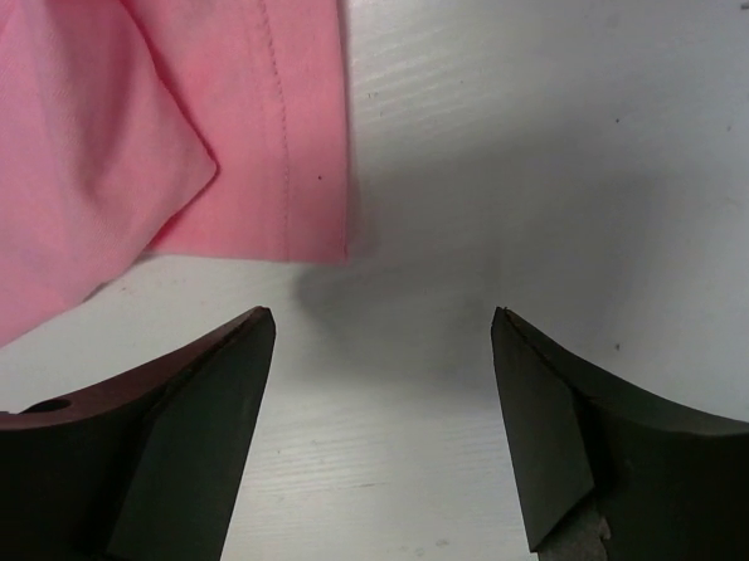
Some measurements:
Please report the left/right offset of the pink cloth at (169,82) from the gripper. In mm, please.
About 55 millimetres to the left.
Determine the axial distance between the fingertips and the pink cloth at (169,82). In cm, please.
3.6 centimetres or so.
